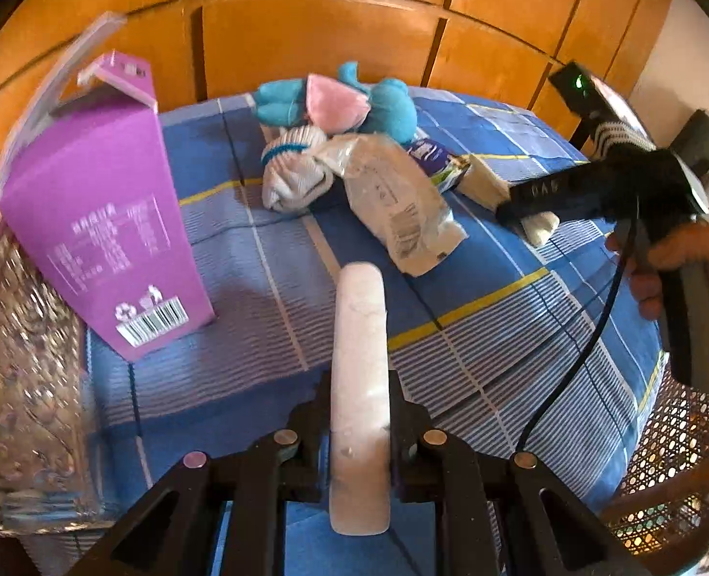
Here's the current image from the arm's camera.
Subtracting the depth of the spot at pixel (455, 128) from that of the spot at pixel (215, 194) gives -13 centimeters.
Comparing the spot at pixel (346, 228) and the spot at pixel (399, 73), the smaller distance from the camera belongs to the spot at pixel (346, 228).
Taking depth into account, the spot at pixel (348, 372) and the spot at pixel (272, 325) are 7 centimeters apart.
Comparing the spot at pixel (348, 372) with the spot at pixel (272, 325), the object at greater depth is the spot at pixel (272, 325).
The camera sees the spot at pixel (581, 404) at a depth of 15 centimeters.
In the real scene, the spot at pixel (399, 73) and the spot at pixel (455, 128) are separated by 18 centimeters, point to point.
